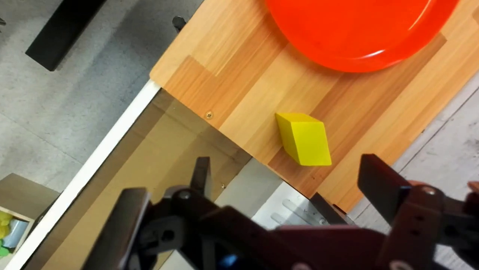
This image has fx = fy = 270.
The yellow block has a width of 4.2 centimetres.
